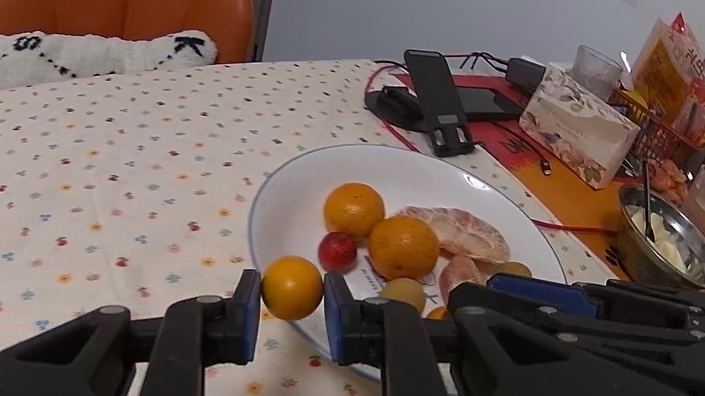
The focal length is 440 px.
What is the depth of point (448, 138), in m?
0.424
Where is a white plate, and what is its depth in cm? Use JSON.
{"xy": [488, 193], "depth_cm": 31.3}
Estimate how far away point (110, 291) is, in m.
0.228
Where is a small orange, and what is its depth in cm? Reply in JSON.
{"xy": [292, 288], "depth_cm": 14.6}
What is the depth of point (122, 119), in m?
0.376
